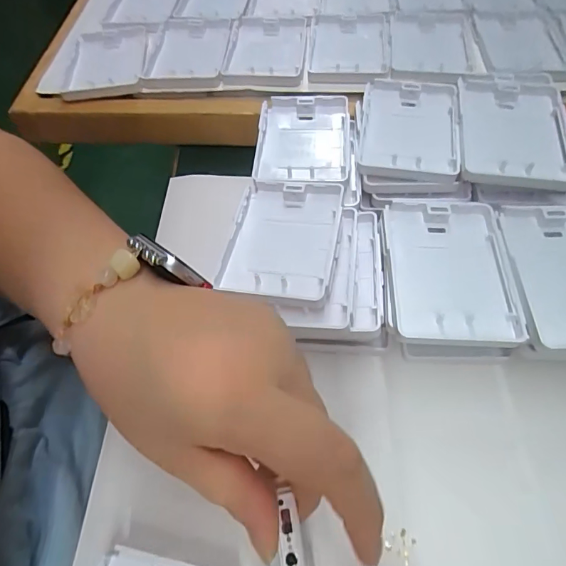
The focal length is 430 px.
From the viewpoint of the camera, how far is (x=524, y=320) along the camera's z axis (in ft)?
0.73

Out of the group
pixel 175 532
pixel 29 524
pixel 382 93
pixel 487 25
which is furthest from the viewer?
pixel 487 25

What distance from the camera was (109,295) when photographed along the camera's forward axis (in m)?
0.19

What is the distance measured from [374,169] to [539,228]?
106mm

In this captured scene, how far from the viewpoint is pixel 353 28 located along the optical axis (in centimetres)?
36.9

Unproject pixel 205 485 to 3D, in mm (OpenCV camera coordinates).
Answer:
(-30, 77, 179)

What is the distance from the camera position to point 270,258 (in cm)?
26.3

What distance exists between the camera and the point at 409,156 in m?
0.28

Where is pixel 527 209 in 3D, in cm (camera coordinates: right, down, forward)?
(14.7, -4.6, 25.3)

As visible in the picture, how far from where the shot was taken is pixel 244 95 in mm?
351

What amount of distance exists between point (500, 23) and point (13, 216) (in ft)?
1.37

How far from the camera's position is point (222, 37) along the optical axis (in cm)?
38.2

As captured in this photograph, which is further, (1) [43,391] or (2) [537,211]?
(1) [43,391]

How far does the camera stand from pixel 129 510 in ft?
0.82

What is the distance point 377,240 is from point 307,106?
0.13 metres

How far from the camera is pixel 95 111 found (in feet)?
1.17

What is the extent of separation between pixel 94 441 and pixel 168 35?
358 millimetres

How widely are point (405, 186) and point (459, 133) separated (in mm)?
52

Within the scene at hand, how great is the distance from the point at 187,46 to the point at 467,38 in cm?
25.9

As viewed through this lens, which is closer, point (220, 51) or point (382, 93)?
point (382, 93)

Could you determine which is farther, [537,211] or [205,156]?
[205,156]

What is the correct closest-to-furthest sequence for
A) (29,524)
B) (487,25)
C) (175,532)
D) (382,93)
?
(175,532) → (29,524) → (382,93) → (487,25)

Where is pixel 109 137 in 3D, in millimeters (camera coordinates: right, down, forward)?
(-153, -131, 374)
